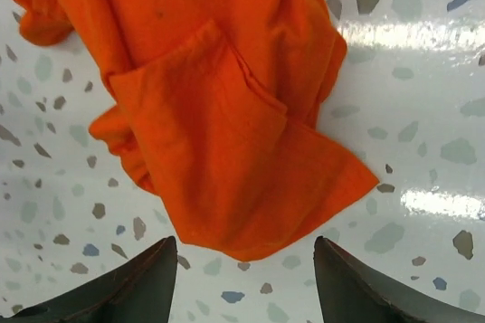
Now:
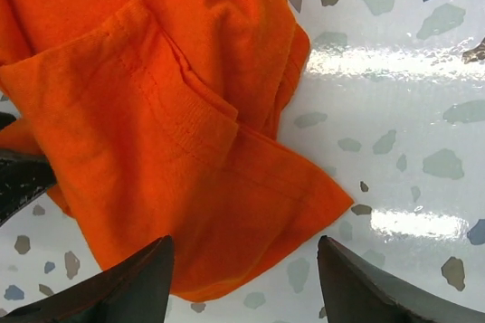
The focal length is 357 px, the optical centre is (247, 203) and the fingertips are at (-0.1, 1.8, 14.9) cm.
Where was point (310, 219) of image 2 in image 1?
[341, 195]
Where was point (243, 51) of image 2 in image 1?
[294, 61]
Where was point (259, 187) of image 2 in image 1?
[300, 168]
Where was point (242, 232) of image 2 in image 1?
[284, 205]
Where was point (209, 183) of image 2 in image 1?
[260, 165]
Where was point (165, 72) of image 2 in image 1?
[231, 77]
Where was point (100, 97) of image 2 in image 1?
[183, 97]
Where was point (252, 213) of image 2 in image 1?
[292, 189]
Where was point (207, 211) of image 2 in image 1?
[257, 187]
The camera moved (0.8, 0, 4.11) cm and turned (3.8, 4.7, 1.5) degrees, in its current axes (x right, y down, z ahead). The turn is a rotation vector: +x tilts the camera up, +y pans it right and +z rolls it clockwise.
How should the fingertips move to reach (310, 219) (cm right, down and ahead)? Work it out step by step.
In image 1: (341, 195)
Lens distortion: small
Corrected for the turn = (341, 195) rotated by (-3.8, -4.7, -1.5) degrees = (310, 217)
Parallax in y = 217 - 219 = -2 px, too small to triangulate
Estimated depth ≈ 18.9 cm
Right of the camera = (x - centre x) × depth / focal length = (310 - 247) × 18.9 / 357 = 3.3 cm
Down from the camera = (y - centre y) × depth / focal length = (219 - 203) × 18.9 / 357 = 0.8 cm
From the fingertips = (right, down, depth) - fingertips = (3.3, 0.8, 18.9) - (-0.1, 1.8, 14.9) = (3.4, -1.0, 4.0) cm
Between the fingers? no
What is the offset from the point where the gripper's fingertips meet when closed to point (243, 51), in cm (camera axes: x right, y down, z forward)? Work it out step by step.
In image 1: (294, 61)
Lens distortion: small
Corrected for the turn = (294, 61) rotated by (-3.8, -4.7, -1.5) degrees = (260, 88)
Parallax in y = 88 - 51 = 37 px
Pixels from centre = 88 - 203 = -115 px
Depth = (focal length × move down - pixels from centre × move ahead) / parallax = (357 × 0 - (-115) × 4.11) / 37 = (0 - (-472.65)) / 37 = 472.65 / 37 = 12.8 cm
Right of the camera = (x - centre x) × depth / focal length = (243 - 247) × 12.8 / 357 = -0.1 cm
Down from the camera = (y - centre y) × depth / focal length = (51 - 203) × 12.8 / 357 = -5.4 cm
From the fingertips = (right, down, depth) - fingertips = (-0.1, -5.4, 12.8) - (-0.1, 1.8, 14.9) = (0.0, -7.2, -2.1) cm
Between the fingers? no
